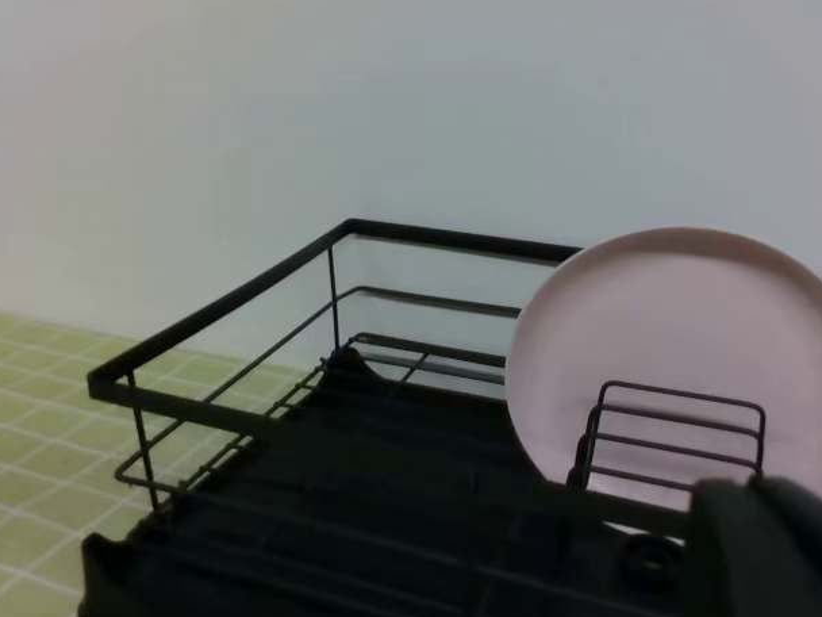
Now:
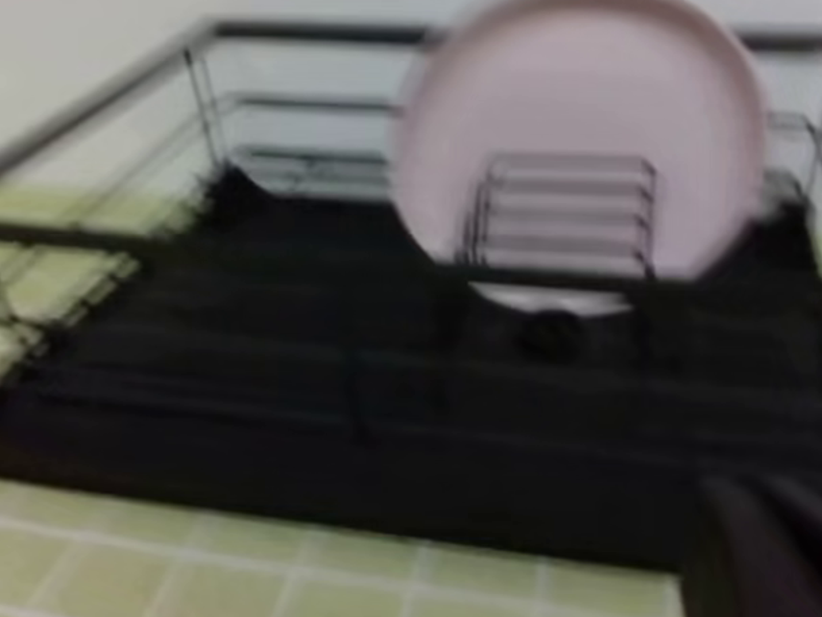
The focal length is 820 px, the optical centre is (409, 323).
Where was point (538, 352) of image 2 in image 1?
[638, 575]
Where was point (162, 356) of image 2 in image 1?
[275, 532]
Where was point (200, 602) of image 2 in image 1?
out of view
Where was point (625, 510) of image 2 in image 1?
out of view
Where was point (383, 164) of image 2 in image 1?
[490, 362]
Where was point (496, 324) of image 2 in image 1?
[596, 539]
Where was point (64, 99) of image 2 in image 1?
[209, 274]
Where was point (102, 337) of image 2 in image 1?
[221, 505]
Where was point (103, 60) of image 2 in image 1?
[250, 245]
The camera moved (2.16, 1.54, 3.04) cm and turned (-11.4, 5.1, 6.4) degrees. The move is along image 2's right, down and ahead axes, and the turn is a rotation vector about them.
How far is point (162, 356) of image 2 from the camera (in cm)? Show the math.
Same point in image 1: (275, 532)
Lens distortion: small
Without the rotation = (275, 532) rotated by (11.4, -5.1, -6.4) degrees = (219, 384)
Shift in x = 219 - 162 = 57 px
Pixels from centre = 219 - 409 = -190 px
Depth = (focal length * move right - pixels from centre * move ahead) / shift = (820 * 2.16 - (-190) * 3.04) / 57 = (1771.2 - (-577.6)) / 57 = 2348.8 / 57 = 41.2 cm
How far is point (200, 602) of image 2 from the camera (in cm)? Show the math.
Same point in image 1: out of view, so can't triangulate
Depth ~ 30.4 cm
